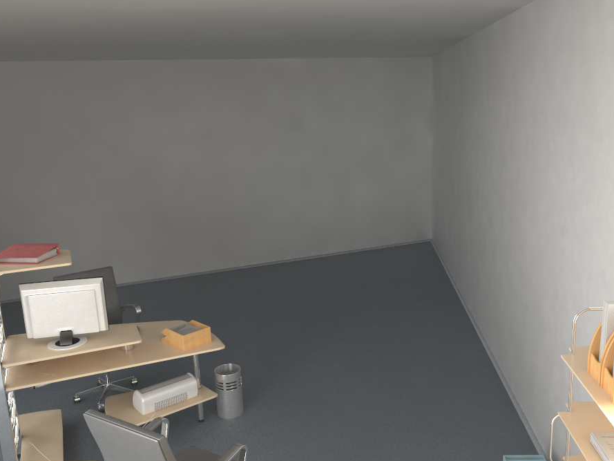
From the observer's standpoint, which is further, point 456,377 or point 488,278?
point 488,278

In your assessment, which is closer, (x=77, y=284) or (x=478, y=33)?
(x=77, y=284)

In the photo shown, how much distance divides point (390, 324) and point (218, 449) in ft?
9.07

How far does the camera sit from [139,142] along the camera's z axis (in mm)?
8272

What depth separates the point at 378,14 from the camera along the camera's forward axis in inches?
178

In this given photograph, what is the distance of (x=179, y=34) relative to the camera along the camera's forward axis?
5.31 m

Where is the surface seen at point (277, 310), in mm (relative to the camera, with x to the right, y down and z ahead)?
(-348, 942, 7200)

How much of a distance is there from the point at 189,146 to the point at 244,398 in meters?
4.42

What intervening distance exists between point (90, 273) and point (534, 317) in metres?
3.61

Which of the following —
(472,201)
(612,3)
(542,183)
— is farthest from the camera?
(472,201)

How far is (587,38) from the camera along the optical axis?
3158 mm

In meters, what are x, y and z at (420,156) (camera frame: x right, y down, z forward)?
(1.85, -1.20, 9.96)

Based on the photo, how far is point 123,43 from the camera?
589 cm

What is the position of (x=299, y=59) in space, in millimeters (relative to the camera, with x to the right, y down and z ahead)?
(-108, -2477, 8903)

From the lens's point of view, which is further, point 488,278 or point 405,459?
point 488,278

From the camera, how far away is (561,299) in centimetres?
366

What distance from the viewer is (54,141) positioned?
7.88 meters

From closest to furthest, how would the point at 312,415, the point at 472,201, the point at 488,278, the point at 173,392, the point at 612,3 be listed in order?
the point at 612,3
the point at 173,392
the point at 312,415
the point at 488,278
the point at 472,201

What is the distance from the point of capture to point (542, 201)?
3998 mm

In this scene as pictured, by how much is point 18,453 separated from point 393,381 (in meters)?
2.94

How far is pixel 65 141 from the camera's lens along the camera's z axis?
793 cm

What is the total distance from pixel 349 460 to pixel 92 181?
552cm

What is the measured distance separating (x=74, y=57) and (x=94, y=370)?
15.0 feet
